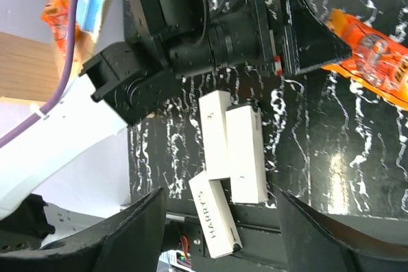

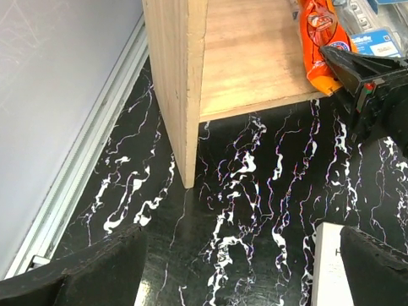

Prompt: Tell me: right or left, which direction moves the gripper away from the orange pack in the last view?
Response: Left

